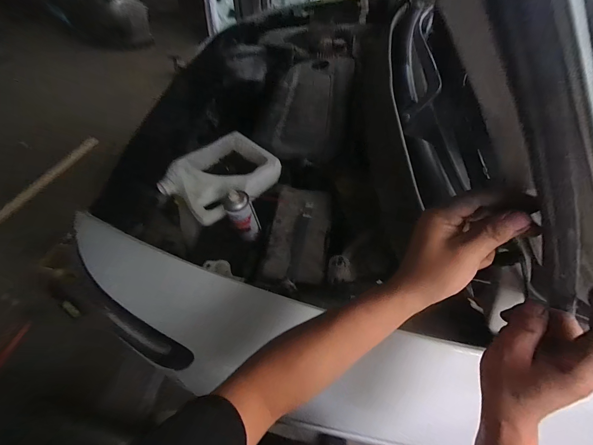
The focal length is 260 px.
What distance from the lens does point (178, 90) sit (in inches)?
35.22

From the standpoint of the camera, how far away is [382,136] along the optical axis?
0.698 m

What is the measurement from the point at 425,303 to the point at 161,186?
0.683 m

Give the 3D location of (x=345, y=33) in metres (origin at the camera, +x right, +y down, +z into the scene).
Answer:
(0.249, -0.954, 1.298)

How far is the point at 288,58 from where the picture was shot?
1197mm

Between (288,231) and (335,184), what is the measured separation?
0.638 ft

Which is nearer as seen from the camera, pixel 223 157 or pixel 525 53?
pixel 525 53

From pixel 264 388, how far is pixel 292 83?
109.9 centimetres

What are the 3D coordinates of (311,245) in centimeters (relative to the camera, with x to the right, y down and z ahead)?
(3.9, 5.8, 65.5)

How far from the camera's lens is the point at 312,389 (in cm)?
30.6

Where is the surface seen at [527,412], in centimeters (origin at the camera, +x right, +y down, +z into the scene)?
(20.4, 16.7, 22.7)

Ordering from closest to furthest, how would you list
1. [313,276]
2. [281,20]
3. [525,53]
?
[525,53]
[313,276]
[281,20]

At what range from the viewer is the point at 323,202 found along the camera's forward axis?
71.3 cm

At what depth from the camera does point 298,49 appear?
4.045ft

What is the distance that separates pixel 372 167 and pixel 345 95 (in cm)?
39.9

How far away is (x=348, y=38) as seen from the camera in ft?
4.229

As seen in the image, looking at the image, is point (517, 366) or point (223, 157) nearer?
point (517, 366)

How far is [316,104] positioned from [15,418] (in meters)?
1.372

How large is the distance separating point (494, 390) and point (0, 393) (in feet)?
4.186

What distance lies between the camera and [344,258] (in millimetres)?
526

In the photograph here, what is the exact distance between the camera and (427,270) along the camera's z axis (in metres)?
0.231

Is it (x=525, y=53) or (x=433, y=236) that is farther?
(x=433, y=236)

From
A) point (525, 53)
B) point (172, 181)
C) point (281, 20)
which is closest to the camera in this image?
point (525, 53)
